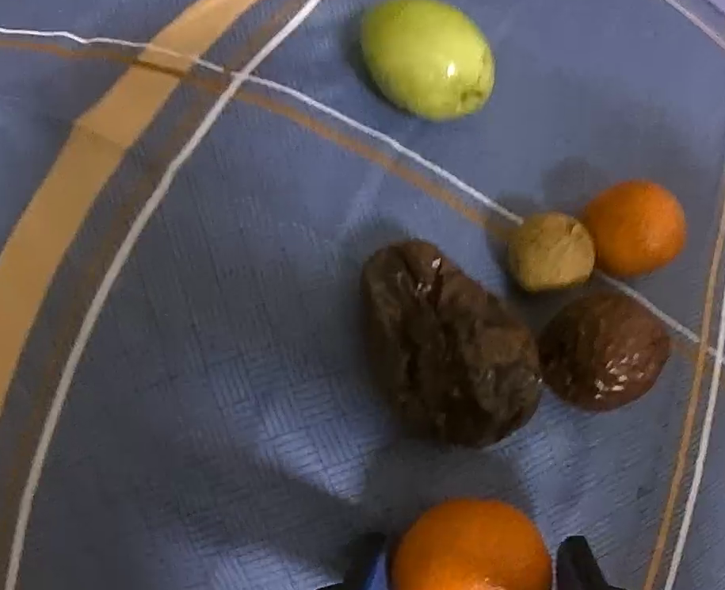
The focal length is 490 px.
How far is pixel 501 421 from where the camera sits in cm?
10.4

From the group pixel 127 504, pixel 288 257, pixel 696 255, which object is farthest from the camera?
pixel 696 255

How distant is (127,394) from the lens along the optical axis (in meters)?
0.119

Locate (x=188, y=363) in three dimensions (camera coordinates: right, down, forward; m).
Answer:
(-0.047, 0.016, 0.123)

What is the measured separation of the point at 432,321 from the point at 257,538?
0.228ft

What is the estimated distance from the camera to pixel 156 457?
114 millimetres

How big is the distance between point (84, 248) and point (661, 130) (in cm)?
22.1

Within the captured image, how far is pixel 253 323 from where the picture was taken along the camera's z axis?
0.129 metres

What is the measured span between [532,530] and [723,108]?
0.239 meters

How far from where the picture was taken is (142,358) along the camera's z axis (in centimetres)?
12.2

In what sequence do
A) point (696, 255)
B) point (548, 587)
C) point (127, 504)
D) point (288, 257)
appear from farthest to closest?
point (696, 255)
point (288, 257)
point (127, 504)
point (548, 587)

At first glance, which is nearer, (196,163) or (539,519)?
(539,519)

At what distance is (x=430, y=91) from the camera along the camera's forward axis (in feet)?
0.454

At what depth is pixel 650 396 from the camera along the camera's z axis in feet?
0.448

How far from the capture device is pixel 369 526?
0.376ft

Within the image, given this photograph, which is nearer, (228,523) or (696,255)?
(228,523)

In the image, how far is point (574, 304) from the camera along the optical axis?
0.119 m

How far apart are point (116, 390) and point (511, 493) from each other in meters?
0.113

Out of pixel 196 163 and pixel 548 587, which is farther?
pixel 196 163

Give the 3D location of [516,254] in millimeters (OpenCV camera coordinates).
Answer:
(43, -12, 133)

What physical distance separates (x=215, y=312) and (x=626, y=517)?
13.6cm

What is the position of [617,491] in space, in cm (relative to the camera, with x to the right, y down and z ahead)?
(7.8, 5.8, 12.5)

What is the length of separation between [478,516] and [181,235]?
109 mm
